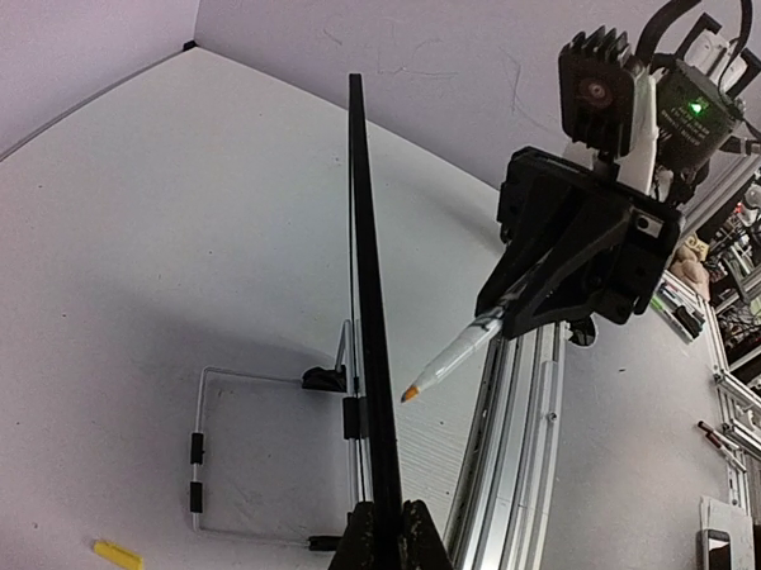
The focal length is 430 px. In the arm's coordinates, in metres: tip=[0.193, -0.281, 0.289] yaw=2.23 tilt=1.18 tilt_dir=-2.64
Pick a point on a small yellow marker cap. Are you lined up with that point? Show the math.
Small yellow marker cap: at (128, 560)
Spot straight below the gripper: (270, 569)
Offset right in the image ≈ -0.117 m
Offset up in the image ≈ -0.018 m (as if seen from straight overhead; perspective puts the point's pixel above the landing spot)
Image right, in the arm's axes = (cos(yaw), sin(yaw)) = (cos(2.23), sin(2.23)) = (-0.612, 0.790)
Image up, in the arm's axes = (-sin(yaw), cos(yaw)) = (-0.790, -0.612)
Move = offset right · image right + offset up · image up = -0.117 · (-0.612, 0.790) + (-0.018) · (-0.790, -0.612) = (0.086, -0.081) m
New position = tip + move = (0.193, -0.281) + (0.086, -0.081) = (0.279, -0.362) m
Distance to move = √(0.086² + (-0.081)²) = 0.118 m
Lined up (within 0.02 m)? 0.118 ≥ 0.02, so no
